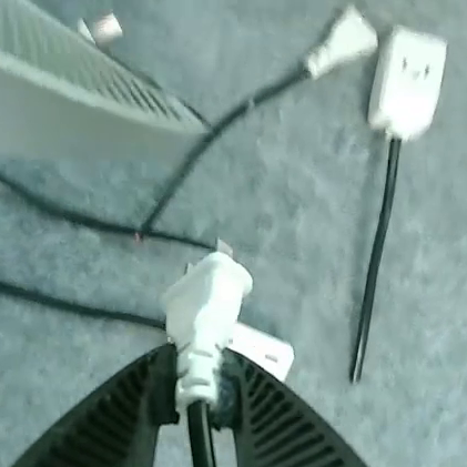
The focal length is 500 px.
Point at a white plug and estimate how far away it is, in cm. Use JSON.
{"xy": [413, 58], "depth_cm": 25.1}
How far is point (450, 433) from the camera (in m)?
0.25
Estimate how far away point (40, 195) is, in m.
0.24
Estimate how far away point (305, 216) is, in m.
0.26
